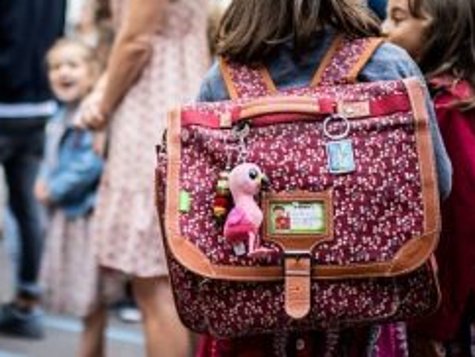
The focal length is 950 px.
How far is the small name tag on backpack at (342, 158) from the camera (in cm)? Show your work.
Endpoints: (340, 139), (340, 173)
Real span ≈ 6.6 cm
Span in pixels = 173 - 139 = 34 px
Depth = focal length * real span / span in pixels = 950 * 6.6 / 34 = 184.4 cm
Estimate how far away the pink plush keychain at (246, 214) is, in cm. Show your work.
Endpoints: (243, 162), (249, 255)
Real span ≈ 18.0 cm
Span in pixels = sqrt((249 - 243)^2 + (255 - 162)^2) = 93 px
Depth = focal length * real span / span in pixels = 950 * 18.0 / 93 = 183.9 cm
